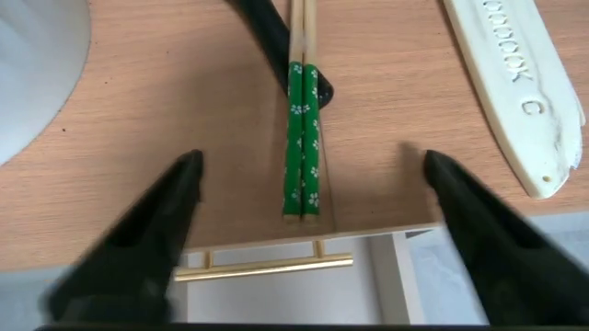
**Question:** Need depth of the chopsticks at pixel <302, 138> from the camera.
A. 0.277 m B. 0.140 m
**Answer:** B. 0.140 m

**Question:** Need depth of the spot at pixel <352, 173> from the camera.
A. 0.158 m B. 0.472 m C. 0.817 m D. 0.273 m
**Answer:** A. 0.158 m

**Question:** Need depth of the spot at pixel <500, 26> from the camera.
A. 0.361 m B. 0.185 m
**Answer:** B. 0.185 m

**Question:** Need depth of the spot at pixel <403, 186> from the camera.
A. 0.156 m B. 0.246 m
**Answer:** A. 0.156 m

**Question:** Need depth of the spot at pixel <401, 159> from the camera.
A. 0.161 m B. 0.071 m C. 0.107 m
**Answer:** A. 0.161 m

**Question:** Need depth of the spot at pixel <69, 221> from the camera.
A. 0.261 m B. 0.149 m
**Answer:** B. 0.149 m

